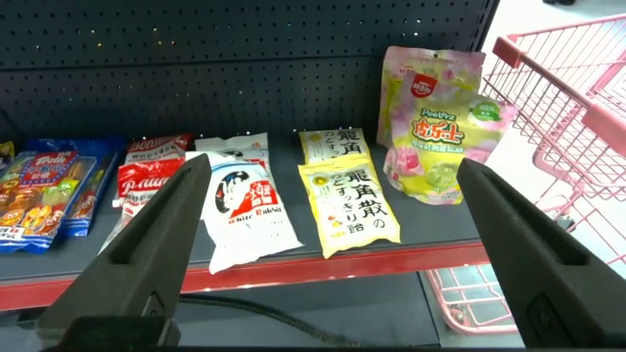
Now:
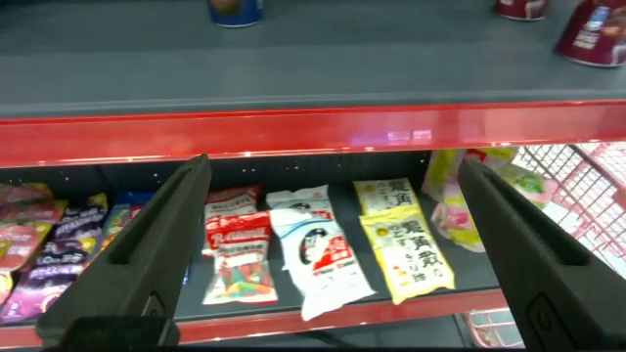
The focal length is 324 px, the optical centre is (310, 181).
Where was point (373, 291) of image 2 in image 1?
[299, 244]
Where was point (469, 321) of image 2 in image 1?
[440, 297]
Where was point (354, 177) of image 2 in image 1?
[300, 127]
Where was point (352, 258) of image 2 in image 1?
[278, 206]
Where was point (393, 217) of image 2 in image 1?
[338, 166]
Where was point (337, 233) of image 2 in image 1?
[262, 177]
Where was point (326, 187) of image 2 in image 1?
[265, 136]
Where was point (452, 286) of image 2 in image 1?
[396, 238]
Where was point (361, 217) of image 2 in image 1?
[300, 166]
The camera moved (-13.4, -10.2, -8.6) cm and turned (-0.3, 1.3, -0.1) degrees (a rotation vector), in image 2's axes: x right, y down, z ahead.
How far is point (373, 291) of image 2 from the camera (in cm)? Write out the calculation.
In image 1: (299, 244)
Lens distortion: small
Corrected for the turn = (299, 244) rotated by (0.3, -1.3, 0.1) degrees = (292, 242)
Shift in x = 292 - 373 = -81 px
Pixels from centre = 292 - 310 = -18 px
Depth = (focal length * move right - pixels from centre * move ahead) / shift = (324 * (-13.4) - (-18) * (-8.6)) / (-81) = (-4341.6 - 154.8) / (-81) = -4496.4 / (-81) = 55.5 cm
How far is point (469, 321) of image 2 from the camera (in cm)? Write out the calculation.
In image 1: (440, 297)
Lens distortion: small
Corrected for the turn = (440, 297) rotated by (0.3, -1.3, 0.1) degrees = (431, 294)
Shift in x = 431 - 469 = -38 px
Pixels from centre = 431 - 310 = 121 px
Depth = (focal length * move right - pixels from centre * move ahead) / shift = (324 * (-13.4) - 121 * (-8.6)) / (-38) = (-4341.6 - (-1040.6)) / (-38) = -3301 / (-38) = 86.9 cm
